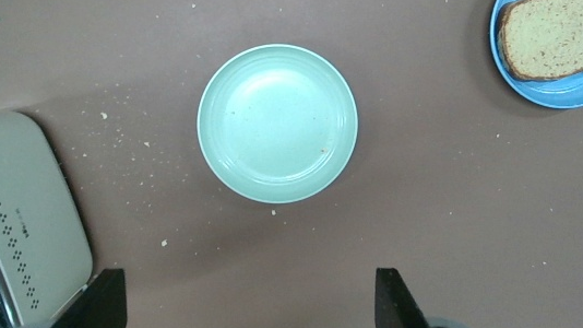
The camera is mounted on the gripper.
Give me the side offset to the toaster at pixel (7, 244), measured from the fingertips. left by 25.1 cm
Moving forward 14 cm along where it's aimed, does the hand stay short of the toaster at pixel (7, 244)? yes
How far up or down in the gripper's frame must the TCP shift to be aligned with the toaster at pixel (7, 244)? down by 8.0 cm
